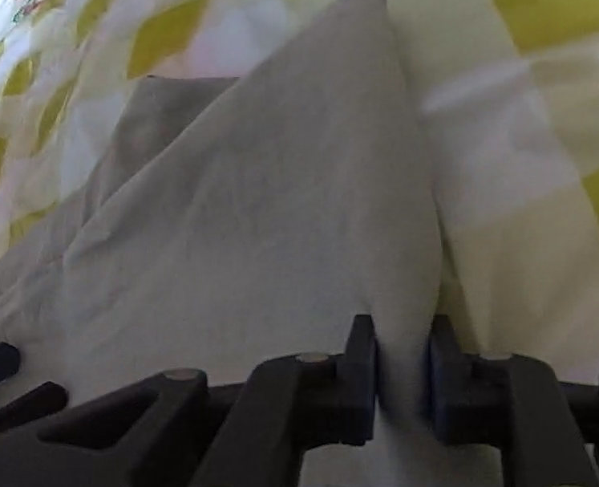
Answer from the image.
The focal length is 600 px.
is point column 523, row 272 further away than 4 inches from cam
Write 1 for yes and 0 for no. 1
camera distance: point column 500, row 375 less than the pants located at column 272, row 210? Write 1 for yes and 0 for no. 1
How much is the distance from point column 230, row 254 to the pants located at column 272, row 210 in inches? About 0.8 inches.
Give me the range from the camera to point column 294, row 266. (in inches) About 7.0 inches.
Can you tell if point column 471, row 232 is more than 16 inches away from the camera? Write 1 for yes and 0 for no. 0
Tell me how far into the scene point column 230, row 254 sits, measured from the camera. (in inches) About 7.6 inches.
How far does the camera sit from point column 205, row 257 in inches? About 7.9 inches.
